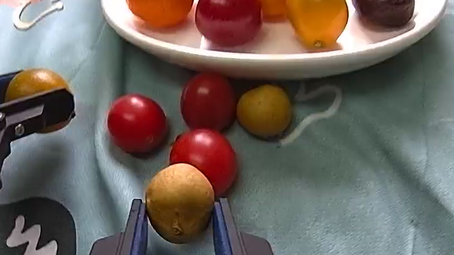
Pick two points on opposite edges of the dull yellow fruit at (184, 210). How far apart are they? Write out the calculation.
Actual size ≈ 2.8 cm
Edge pixels: (166, 167), (196, 238)
Size in pixels = √((196 - 166)² + (238 - 167)²) = 77 px
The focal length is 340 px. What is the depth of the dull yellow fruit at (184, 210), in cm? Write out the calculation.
Distance = focal length · actual size / size in pixels = 340 · 2.8 / 77 = 12.4 cm
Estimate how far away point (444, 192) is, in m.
0.116
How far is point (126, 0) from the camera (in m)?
0.219
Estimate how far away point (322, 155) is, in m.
0.152
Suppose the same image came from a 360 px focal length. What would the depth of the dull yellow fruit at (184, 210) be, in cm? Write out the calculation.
Distance = focal length · actual size / size in pixels = 360 · 2.8 / 77 = 13.1 cm
